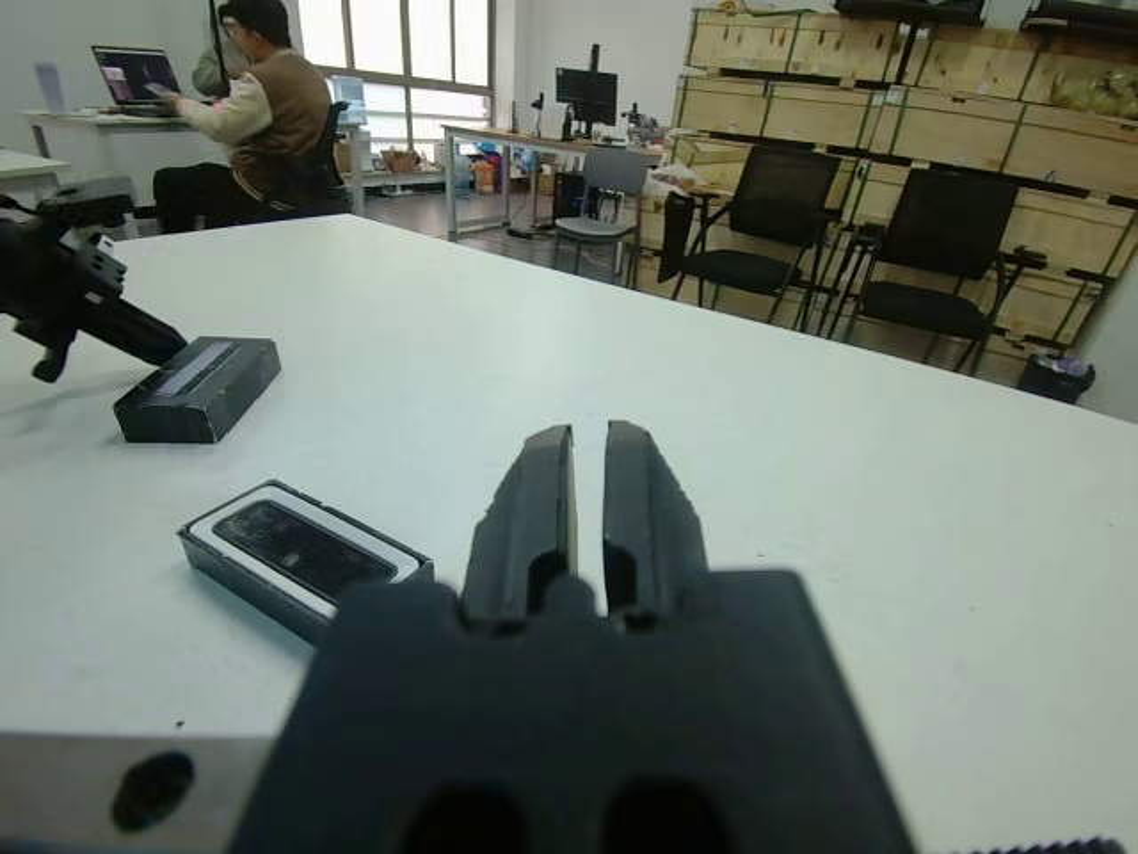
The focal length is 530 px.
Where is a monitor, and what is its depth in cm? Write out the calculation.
Pixel: (128, 70)
Edge pixels: (104, 75), (175, 75)
Size in the image = 175 - 104 = 71 px
Physical size ~ 28.3 cm
Depth = focal length * physical size / size in the image = 530 * 28.3 / 71 = 211.3 cm
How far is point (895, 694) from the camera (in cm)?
23.0
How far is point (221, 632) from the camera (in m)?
0.217
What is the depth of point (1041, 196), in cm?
207.4
